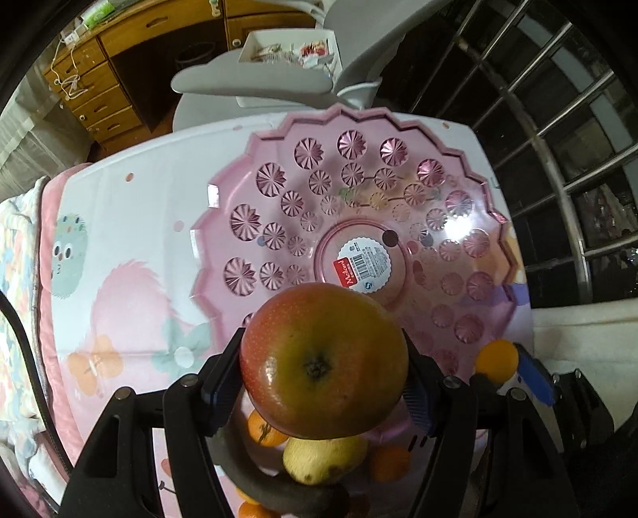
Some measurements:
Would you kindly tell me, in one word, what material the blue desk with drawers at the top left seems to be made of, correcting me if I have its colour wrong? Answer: Brown
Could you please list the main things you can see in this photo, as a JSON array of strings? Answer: ["apple", "patterned bowl", "black gripper", "small yellow and orange fruits", "chair", "desk with drawers", "open box", "metal bars", "printed table covering"]
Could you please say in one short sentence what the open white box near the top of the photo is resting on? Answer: The open white box is on the grey chair.
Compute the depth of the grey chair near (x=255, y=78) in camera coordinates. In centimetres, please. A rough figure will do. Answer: It's about 24 centimetres away.
